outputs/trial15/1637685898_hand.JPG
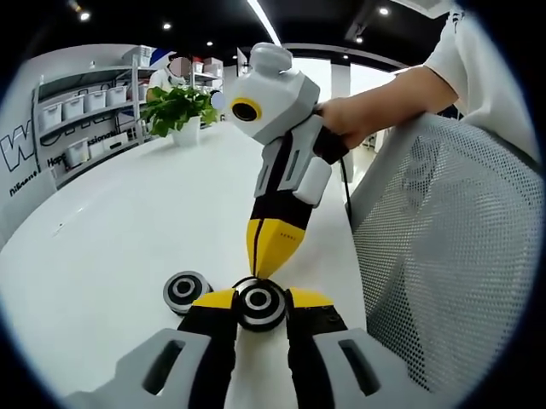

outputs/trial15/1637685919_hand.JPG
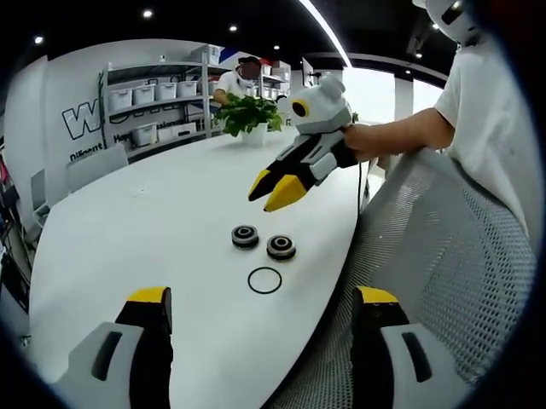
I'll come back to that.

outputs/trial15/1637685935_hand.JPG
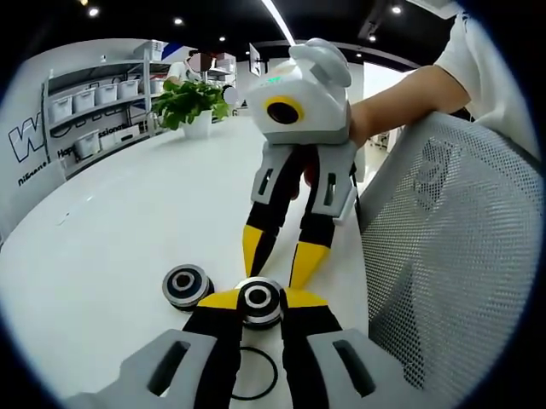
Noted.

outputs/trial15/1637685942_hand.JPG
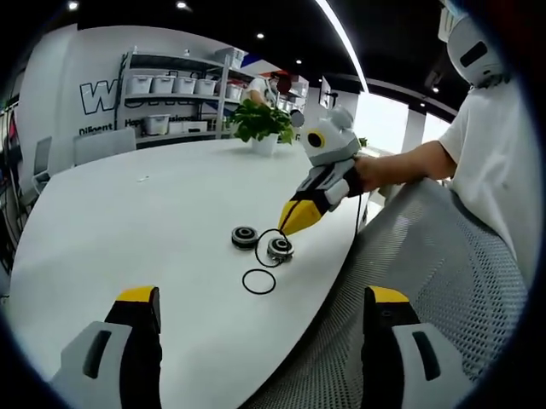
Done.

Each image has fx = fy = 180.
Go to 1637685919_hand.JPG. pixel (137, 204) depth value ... 16.0 inches
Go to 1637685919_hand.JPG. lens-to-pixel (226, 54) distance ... 104.8 inches
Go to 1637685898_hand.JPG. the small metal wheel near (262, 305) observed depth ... 4.7 inches
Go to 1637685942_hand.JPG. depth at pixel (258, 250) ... 11.1 inches
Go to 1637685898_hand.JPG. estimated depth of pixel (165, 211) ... 10.3 inches
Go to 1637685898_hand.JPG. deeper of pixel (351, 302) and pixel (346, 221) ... Pixel (346, 221)
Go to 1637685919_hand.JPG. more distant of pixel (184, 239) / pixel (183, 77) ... Pixel (183, 77)
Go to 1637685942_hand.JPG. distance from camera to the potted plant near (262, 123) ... 34.1 inches
